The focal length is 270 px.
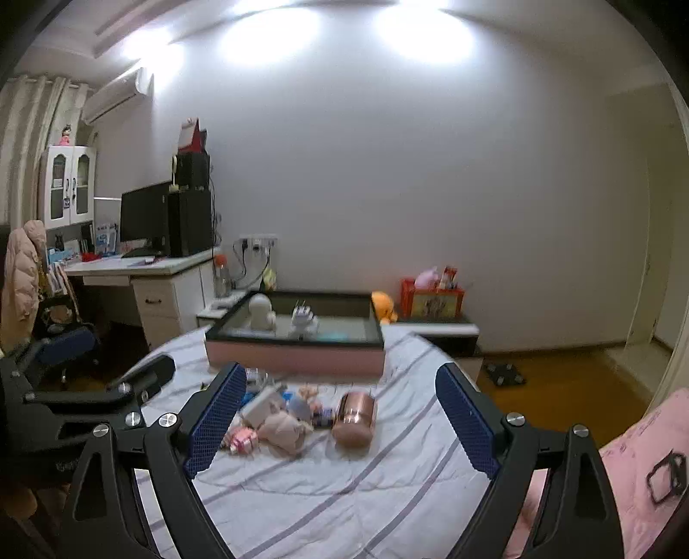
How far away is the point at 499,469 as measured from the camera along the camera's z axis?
5.3 cm

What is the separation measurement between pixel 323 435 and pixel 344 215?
1312 mm

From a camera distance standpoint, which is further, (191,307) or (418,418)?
(191,307)

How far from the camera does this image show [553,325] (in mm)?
1539

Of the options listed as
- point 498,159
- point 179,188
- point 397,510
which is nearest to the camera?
point 397,510

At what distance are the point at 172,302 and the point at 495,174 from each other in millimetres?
1906

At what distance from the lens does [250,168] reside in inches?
54.16

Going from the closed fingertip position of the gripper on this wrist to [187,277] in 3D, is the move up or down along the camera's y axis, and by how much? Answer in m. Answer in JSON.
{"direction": "up", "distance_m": 0.125}

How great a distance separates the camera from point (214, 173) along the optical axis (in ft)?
4.564

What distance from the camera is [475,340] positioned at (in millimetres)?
1215

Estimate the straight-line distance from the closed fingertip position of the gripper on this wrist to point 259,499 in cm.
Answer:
17.3

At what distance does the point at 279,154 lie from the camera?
52.97 inches

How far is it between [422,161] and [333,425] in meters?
1.460

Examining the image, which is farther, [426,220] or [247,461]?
[426,220]

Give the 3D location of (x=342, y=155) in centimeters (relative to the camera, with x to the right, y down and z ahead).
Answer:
(1.9, -77.4, 133.2)

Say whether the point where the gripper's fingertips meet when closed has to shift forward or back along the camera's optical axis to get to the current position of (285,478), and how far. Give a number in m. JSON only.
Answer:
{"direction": "forward", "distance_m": 0.078}

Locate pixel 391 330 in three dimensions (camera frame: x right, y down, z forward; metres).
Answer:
(0.106, 0.072, 0.533)

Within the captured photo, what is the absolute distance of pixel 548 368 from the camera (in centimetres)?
145.5

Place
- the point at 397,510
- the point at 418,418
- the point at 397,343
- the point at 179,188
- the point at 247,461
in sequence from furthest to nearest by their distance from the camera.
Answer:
the point at 179,188 → the point at 397,343 → the point at 418,418 → the point at 247,461 → the point at 397,510

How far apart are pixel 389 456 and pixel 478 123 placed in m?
1.740

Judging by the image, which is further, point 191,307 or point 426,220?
point 426,220

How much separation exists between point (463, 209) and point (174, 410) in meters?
1.588

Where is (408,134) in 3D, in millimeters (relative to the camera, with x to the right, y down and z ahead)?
(391, -905, 1270)

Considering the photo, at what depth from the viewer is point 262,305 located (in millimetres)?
496

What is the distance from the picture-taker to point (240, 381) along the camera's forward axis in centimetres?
10.6

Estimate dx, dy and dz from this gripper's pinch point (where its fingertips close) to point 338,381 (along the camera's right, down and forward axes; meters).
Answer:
(-0.002, 0.088, 0.241)

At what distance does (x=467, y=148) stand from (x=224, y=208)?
59.49 inches
